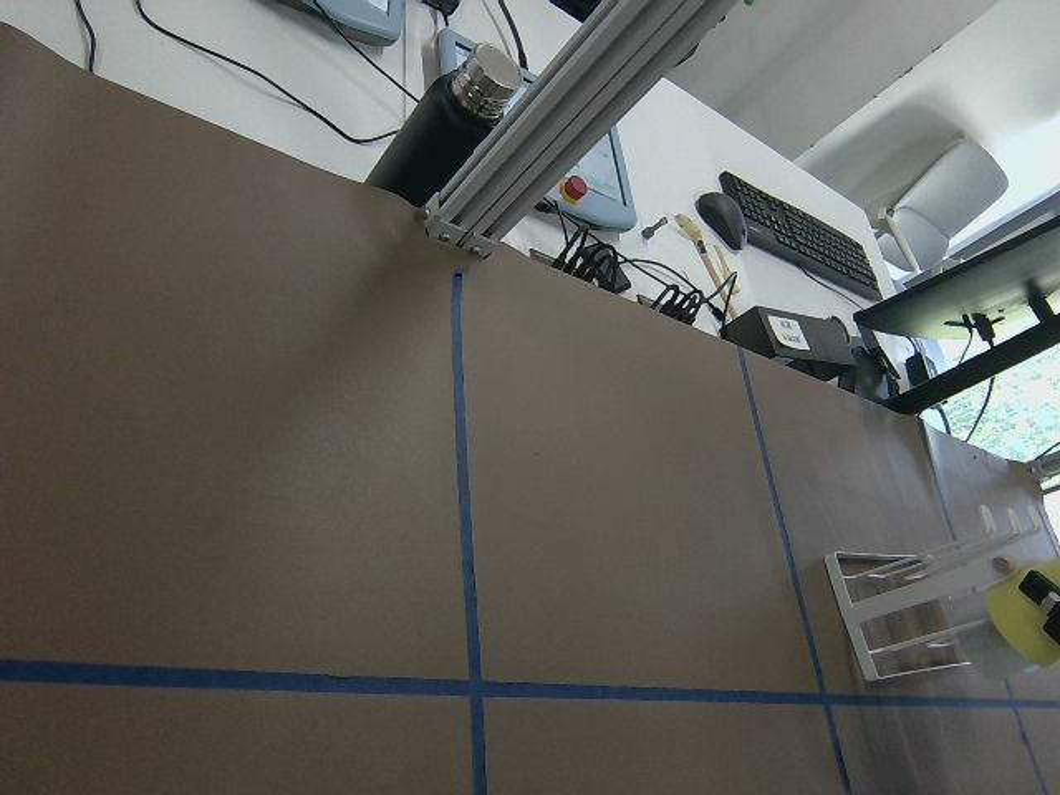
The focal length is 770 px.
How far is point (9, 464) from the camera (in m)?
0.40
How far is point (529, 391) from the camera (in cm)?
66.2
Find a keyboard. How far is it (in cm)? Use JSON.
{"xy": [782, 231], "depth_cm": 136.8}
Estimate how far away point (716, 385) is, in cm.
84.8
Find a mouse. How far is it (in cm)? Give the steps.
Location: (716, 207)
Endpoints: (703, 194), (746, 240)
Size in the image = √((746 − 703)² + (240 − 194)²) = 63 px
Actual size ≈ 10.3 cm
Distance = focal length × actual size ÷ size in the image = 770 × 10.3 ÷ 63 = 125.9 cm
